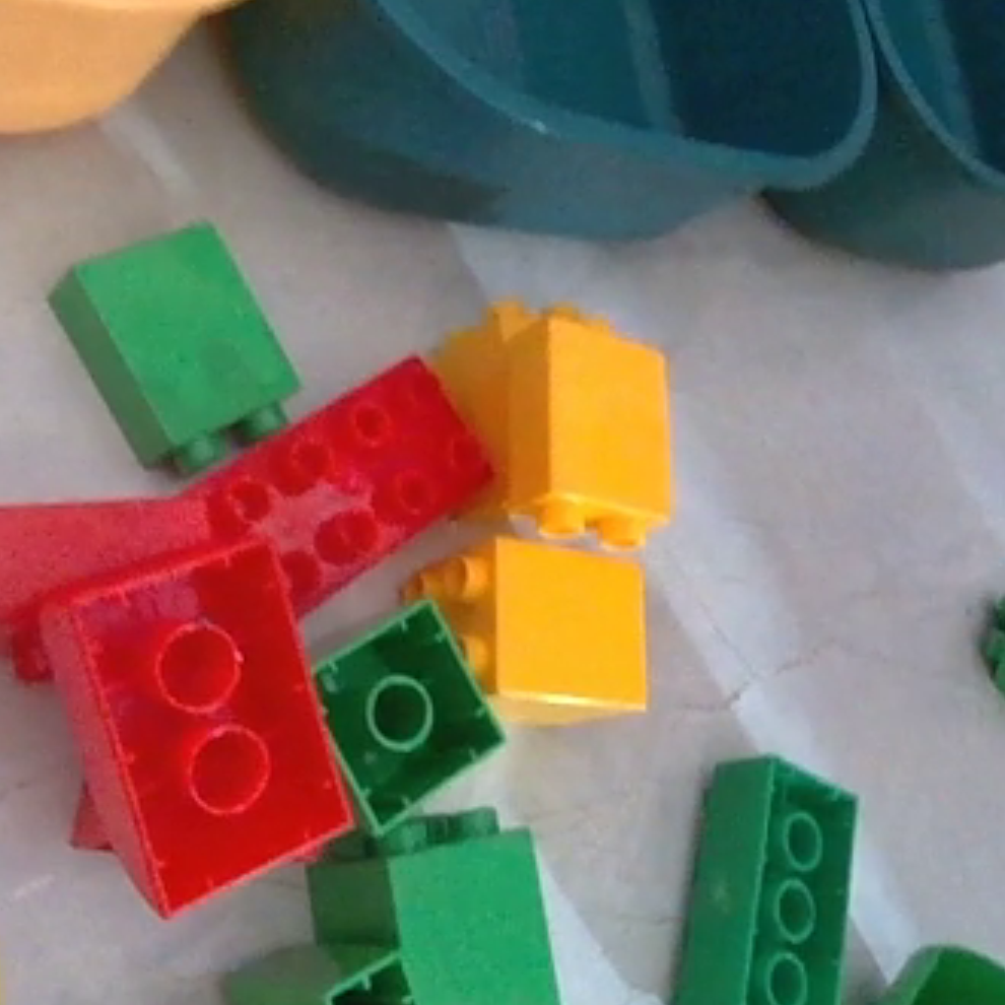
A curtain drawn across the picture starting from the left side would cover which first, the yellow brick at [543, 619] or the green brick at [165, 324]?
The green brick
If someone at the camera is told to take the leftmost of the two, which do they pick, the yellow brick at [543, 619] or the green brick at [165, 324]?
The green brick
